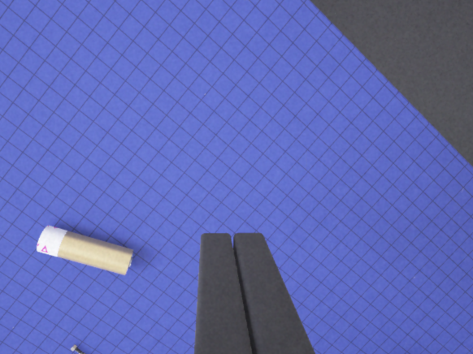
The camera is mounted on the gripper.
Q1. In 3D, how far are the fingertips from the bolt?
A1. The gap between the jaw tips and the bolt is about 23 cm.

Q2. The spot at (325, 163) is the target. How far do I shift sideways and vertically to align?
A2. Aiming the tool tip at the spot at (325, 163) without moving forward requires 9 cm right and 2 cm up.

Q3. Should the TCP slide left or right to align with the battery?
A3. Aligning the TCP with the battery requires a shift to the left.

